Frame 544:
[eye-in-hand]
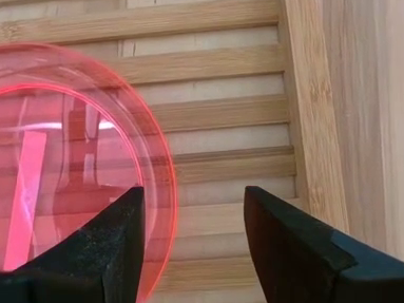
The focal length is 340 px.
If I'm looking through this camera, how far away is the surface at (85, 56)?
I'd say 17.8 cm.

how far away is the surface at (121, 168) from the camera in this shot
It's roughly 17.6 cm from the lens.

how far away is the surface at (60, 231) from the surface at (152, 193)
That's roughly 5.2 cm.

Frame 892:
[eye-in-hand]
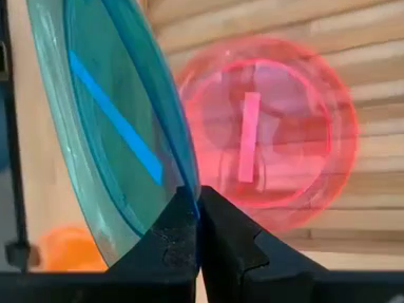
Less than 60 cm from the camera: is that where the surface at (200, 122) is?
yep

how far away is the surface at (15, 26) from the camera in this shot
37.9 cm, roughly.

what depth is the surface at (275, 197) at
The surface at (275, 197) sits about 29.1 cm away.

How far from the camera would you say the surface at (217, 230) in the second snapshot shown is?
The surface at (217, 230) in the second snapshot shown sits about 7.8 cm away.

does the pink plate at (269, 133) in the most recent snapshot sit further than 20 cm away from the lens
yep

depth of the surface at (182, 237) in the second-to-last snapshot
Depth: 17.5 cm.

